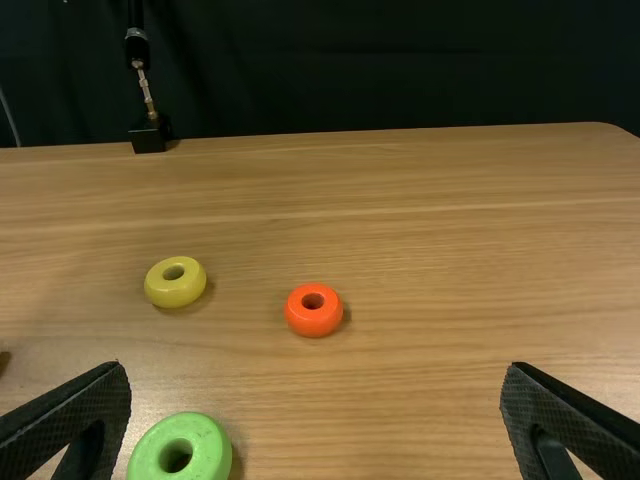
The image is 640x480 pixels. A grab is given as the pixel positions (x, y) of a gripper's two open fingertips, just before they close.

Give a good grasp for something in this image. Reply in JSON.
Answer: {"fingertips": [[134, 303], [218, 274]]}

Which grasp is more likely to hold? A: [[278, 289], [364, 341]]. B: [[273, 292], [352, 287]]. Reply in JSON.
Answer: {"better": "A", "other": "slips"}

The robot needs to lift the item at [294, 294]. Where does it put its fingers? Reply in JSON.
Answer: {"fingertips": [[271, 319], [357, 315]]}

